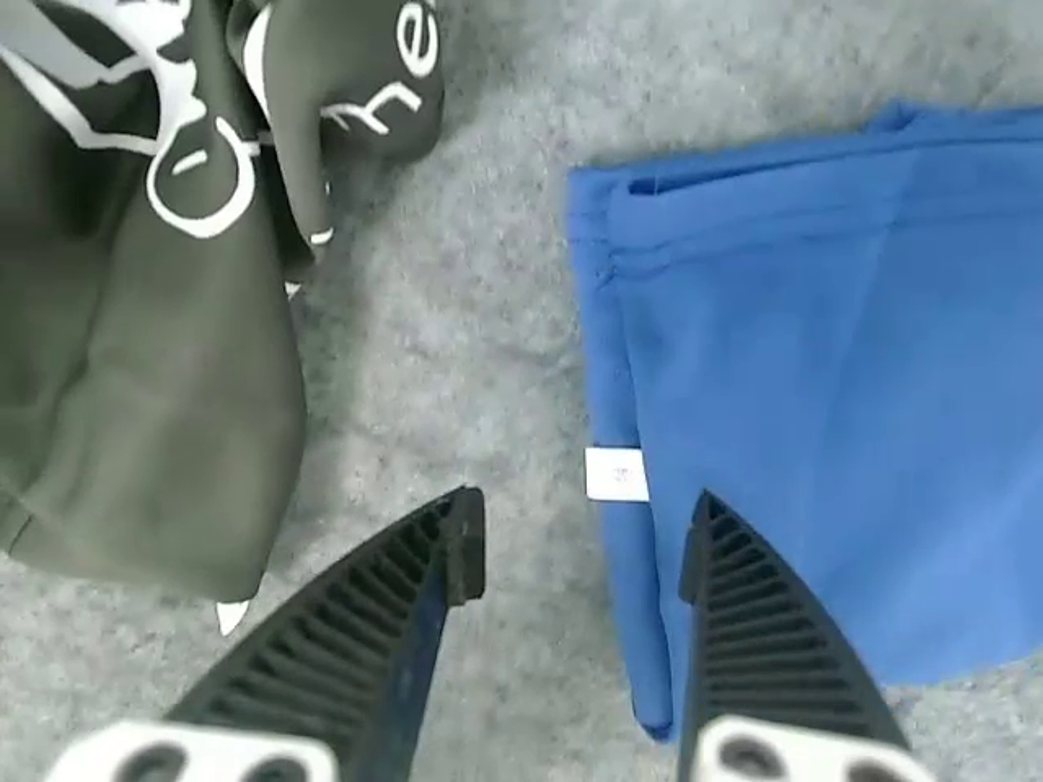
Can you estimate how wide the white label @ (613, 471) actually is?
about 0.6in

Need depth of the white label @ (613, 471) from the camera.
about 7.7in

